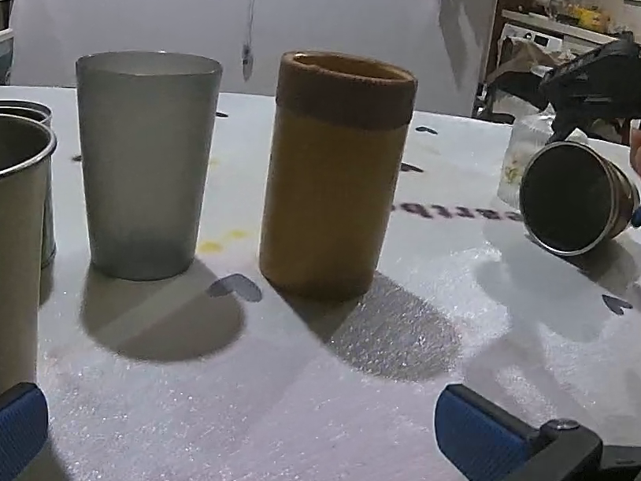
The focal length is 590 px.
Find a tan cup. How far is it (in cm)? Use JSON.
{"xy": [341, 127], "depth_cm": 27.5}
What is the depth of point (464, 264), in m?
0.373
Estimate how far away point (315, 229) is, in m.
0.304
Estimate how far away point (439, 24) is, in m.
1.284
